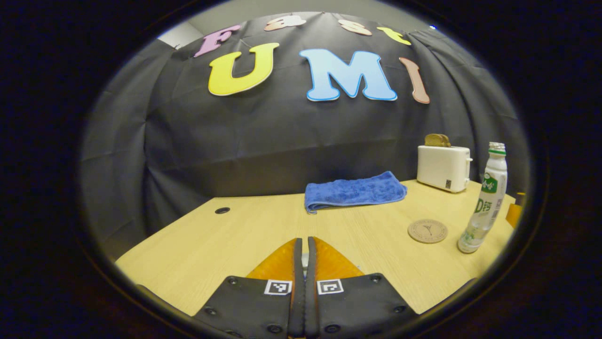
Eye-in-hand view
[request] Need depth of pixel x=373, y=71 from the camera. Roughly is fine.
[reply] The depth is 45 cm.
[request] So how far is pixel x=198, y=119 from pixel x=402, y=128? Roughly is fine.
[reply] Just about 89 cm.
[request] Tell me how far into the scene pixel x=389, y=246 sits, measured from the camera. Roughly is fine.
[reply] It's about 21 cm away.
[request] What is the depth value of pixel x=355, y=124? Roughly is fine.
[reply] Estimated at 52 cm.
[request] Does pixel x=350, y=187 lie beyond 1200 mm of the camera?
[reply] No.
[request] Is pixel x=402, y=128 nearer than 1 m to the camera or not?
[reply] Yes.
